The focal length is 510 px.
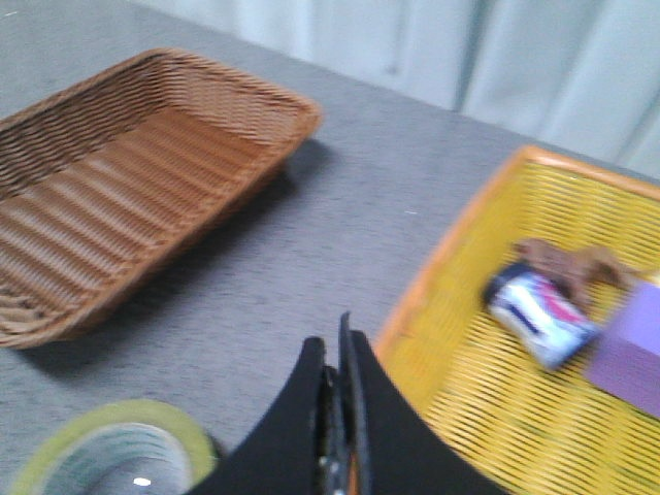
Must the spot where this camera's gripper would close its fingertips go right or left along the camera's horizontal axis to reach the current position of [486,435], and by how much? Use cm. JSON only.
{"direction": "right", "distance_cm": 10.5}

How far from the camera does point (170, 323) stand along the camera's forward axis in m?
0.407

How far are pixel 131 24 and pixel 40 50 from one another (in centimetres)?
13.0

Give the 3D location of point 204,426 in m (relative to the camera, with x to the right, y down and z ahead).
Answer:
(-0.084, 0.132, 0.353)

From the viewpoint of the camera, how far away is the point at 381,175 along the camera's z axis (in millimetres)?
547

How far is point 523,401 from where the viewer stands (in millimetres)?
367

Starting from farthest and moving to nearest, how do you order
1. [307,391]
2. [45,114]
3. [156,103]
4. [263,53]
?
[263,53]
[156,103]
[45,114]
[307,391]

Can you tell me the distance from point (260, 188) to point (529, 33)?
1.065ft

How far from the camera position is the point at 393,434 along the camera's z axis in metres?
0.074

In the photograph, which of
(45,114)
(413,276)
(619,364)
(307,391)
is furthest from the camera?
(45,114)

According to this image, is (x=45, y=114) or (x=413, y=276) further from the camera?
(x=45, y=114)

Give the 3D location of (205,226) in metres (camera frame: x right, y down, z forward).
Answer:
(-0.104, -0.008, 0.436)

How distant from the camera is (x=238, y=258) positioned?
0.457 m

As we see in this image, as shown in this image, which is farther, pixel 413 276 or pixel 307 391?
pixel 413 276

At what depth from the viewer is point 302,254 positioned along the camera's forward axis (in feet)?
1.526

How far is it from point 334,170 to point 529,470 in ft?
1.099

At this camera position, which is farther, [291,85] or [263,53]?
[263,53]

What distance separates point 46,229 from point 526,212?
43.6 centimetres

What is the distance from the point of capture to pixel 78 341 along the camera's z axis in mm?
392

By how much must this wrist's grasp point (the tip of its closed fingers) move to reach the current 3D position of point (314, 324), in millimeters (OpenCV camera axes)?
(-13, 40, 296)

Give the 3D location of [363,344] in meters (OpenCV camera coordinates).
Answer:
(0.008, 0.023, 0.106)

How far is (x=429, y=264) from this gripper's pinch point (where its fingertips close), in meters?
0.275

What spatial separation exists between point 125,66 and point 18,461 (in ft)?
1.302

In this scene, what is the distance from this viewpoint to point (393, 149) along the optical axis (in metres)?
0.581

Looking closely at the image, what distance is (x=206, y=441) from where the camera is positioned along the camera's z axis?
0.982ft

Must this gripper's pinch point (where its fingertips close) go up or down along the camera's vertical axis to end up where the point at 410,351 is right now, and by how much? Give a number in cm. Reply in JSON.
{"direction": "down", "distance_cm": 4.5}

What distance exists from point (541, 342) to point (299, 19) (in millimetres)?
514
